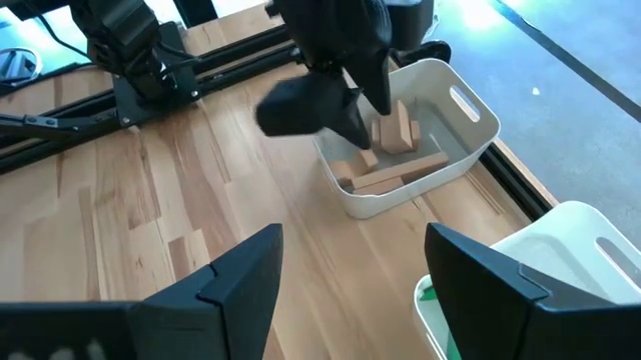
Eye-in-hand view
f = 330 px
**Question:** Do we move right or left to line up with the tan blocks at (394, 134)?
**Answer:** Right.

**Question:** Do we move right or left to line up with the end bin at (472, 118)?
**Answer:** Right.

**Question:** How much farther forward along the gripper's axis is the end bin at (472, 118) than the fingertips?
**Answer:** Approximately 30.0 cm.

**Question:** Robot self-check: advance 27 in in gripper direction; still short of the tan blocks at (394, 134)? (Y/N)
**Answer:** N.

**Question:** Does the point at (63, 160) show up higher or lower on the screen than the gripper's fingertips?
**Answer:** Higher.

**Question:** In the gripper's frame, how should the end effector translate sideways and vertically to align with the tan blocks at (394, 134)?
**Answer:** Right: 7.2 cm, down: 3.2 cm.

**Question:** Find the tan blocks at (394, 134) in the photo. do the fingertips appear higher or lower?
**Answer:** Lower.

